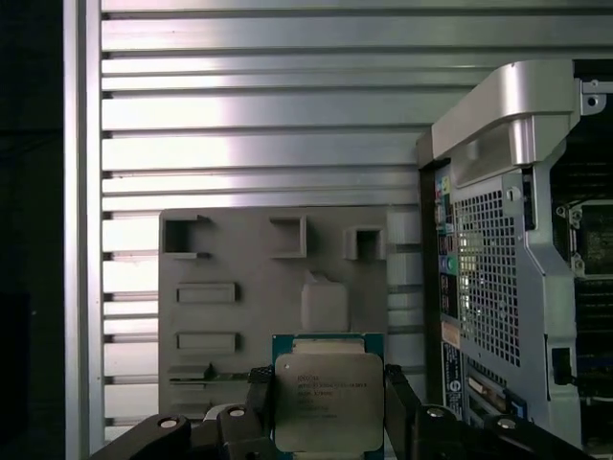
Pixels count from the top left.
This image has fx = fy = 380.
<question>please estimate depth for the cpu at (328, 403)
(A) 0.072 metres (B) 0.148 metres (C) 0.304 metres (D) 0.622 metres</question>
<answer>B</answer>
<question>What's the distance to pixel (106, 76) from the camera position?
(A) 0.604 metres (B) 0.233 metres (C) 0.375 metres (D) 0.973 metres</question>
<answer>C</answer>
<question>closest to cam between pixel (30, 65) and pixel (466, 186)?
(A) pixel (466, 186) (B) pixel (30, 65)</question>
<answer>A</answer>
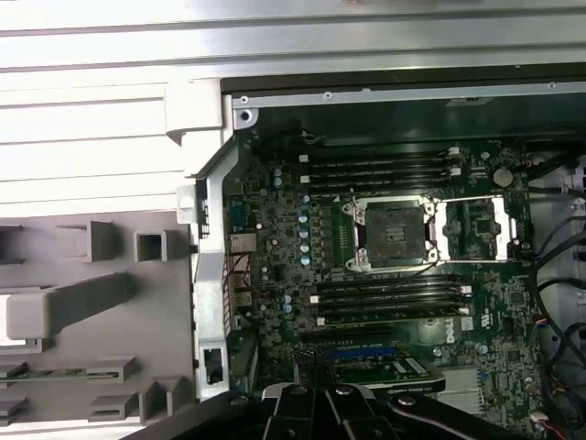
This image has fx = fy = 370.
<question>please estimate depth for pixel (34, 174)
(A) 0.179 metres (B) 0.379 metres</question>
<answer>B</answer>
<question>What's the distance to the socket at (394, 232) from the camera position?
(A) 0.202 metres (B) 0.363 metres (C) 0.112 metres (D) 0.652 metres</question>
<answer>B</answer>
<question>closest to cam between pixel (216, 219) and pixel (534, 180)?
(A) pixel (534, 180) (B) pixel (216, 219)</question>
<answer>B</answer>
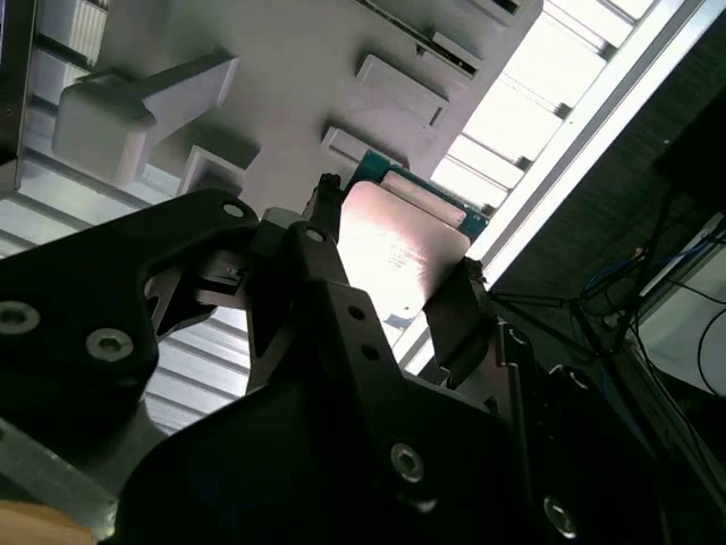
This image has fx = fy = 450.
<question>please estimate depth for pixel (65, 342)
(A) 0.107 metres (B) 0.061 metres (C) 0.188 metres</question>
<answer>B</answer>
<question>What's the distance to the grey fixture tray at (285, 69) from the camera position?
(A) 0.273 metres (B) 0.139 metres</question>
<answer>A</answer>
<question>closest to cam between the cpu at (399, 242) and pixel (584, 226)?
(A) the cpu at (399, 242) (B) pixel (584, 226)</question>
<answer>A</answer>
